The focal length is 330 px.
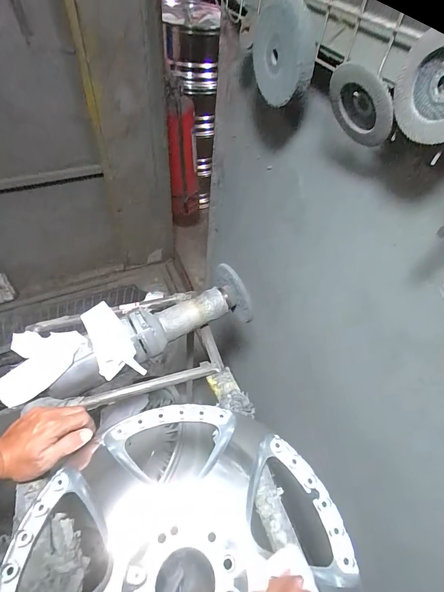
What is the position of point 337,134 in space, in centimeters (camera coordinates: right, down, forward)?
(18.1, -25.3, 51.4)

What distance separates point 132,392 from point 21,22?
100.0 cm

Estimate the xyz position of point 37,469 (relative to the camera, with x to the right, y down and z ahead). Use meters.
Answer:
(-0.245, 0.230, 0.436)

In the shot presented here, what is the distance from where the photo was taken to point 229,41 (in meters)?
0.65

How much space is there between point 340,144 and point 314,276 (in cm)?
29.8

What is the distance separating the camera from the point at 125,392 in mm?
563

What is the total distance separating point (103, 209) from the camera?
4.737 ft

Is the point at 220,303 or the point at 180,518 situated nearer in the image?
the point at 180,518

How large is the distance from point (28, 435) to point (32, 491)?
78mm

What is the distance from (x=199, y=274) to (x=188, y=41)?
104.7 cm

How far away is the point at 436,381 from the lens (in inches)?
17.76

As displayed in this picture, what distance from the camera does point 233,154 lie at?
2.520 feet

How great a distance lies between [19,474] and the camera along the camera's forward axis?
0.44 m

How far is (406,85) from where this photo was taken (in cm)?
33.0

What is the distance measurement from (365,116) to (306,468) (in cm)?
48.5

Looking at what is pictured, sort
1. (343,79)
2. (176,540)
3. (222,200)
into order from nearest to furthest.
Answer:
(343,79), (176,540), (222,200)

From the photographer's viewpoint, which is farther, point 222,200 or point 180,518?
point 222,200

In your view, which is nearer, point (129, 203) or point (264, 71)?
point (264, 71)

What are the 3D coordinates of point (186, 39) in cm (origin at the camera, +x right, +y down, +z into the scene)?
(-15.8, -114.3, 146.0)

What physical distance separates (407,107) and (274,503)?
0.53 m

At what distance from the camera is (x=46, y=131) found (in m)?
1.21

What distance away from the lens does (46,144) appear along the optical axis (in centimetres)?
126.2

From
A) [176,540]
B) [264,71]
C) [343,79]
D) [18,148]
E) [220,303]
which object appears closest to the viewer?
[343,79]
